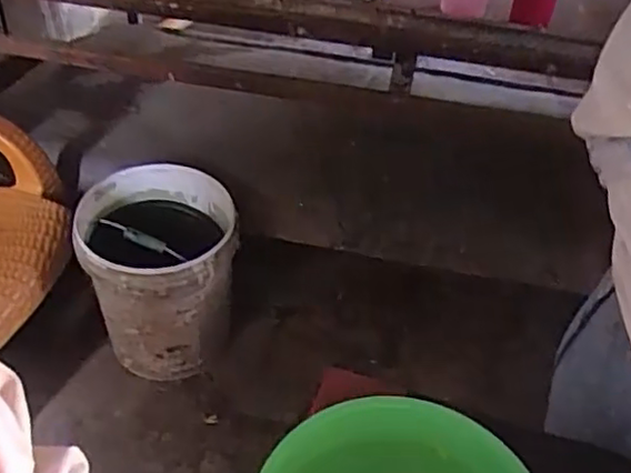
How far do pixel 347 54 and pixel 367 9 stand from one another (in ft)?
3.119

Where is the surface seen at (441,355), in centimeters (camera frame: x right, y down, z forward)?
(30.8, 29.2, 169.3)

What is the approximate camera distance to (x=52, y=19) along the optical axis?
220.9cm

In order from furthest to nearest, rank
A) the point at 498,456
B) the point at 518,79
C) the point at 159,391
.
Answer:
the point at 518,79
the point at 159,391
the point at 498,456

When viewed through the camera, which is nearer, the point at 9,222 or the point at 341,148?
the point at 9,222

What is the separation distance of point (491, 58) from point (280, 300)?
75.3cm

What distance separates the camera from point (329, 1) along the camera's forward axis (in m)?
1.083

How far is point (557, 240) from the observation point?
133.1 cm

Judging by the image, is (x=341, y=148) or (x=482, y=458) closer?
(x=482, y=458)

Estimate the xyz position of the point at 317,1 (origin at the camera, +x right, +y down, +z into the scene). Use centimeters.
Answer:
(0.3, -37.5, 110.5)

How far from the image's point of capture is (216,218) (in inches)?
56.73

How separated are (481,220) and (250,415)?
0.671 metres

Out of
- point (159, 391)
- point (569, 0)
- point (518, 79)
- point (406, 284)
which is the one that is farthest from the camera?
point (518, 79)

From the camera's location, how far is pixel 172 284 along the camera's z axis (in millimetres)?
1249

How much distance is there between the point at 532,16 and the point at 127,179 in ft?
2.771

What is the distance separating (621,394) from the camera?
2.086 feet

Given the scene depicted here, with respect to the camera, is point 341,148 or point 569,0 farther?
point 341,148

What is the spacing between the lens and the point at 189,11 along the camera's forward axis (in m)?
1.139

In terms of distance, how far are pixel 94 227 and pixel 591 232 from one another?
92.1cm

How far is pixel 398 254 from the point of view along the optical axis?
142.3cm

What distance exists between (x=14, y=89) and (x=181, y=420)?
0.914m

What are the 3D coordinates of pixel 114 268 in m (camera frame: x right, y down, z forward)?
(-0.354, 0.056, 1.217)

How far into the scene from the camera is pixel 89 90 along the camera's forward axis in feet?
5.671
